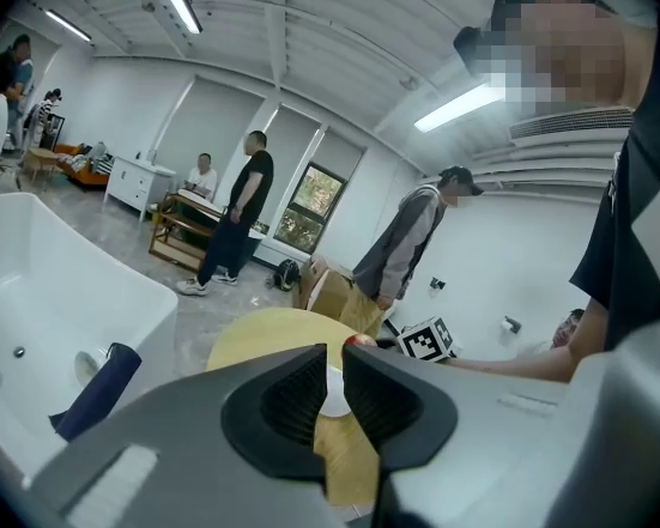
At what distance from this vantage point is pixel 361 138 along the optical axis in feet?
8.74

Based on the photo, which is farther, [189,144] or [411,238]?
[189,144]

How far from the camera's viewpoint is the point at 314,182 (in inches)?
114.90

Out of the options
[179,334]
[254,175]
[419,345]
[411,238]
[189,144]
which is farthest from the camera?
[189,144]

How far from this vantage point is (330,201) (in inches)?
120.59

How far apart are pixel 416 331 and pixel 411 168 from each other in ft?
11.45

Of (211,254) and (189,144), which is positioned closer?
(211,254)

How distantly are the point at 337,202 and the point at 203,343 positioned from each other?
8.810ft

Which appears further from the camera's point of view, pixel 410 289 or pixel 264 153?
pixel 410 289

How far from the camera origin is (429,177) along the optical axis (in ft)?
8.69

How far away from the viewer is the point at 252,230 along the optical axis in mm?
2471

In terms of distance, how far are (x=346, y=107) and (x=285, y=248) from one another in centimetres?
245.7

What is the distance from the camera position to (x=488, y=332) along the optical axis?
145.0 cm

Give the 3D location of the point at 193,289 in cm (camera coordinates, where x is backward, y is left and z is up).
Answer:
(-143.3, 125.3, -23.7)

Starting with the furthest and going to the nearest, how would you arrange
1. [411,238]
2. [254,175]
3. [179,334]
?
[254,175] > [179,334] > [411,238]

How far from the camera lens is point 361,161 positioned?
9.181 feet

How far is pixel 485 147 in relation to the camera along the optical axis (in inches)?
61.90

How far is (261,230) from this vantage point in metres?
2.92

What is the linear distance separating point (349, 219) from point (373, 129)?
1522mm

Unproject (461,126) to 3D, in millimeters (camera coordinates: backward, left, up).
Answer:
(-1516, -1564, 1640)

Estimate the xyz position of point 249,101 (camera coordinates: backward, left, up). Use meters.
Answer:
(-2.187, 1.334, 2.652)

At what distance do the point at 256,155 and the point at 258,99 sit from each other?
80.56 inches

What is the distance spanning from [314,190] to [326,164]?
19.73 inches
